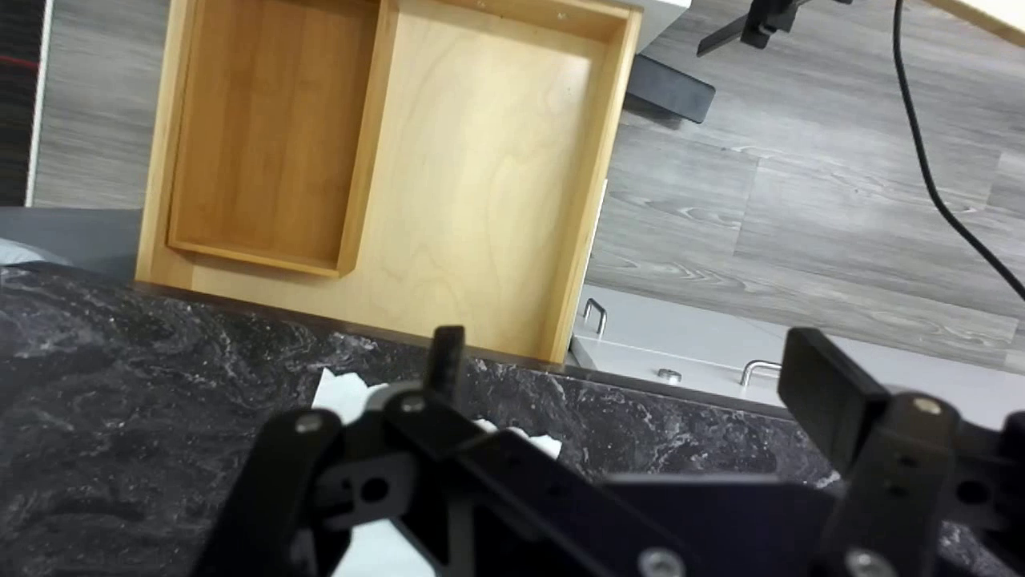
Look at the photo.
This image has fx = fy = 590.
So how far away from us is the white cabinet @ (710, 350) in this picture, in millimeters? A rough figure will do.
785 mm

